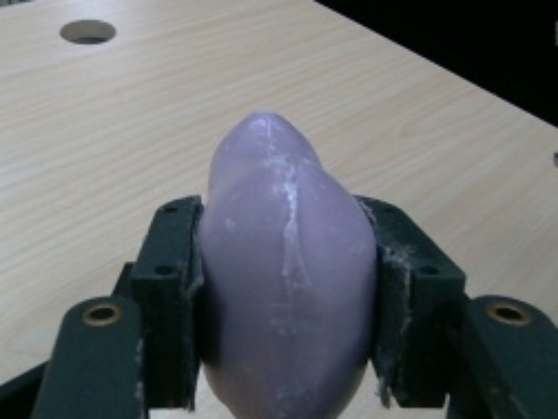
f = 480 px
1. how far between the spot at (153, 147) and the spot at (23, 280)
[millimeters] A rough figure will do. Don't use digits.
One hundred twenty-eight millimetres
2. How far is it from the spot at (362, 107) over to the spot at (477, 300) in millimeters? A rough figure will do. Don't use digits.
Three hundred forty-eight millimetres
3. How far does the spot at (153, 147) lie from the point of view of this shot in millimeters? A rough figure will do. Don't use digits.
Three hundred twenty-seven millimetres
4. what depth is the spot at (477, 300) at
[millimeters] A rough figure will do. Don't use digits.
Seventy-four millimetres
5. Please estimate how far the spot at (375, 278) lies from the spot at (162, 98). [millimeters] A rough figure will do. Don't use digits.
Three hundred twenty-one millimetres
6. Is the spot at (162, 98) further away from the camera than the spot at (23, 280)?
Yes
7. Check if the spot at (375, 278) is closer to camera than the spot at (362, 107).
Yes
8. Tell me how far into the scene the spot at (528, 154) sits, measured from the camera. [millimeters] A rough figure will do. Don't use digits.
Three hundred ninety-three millimetres
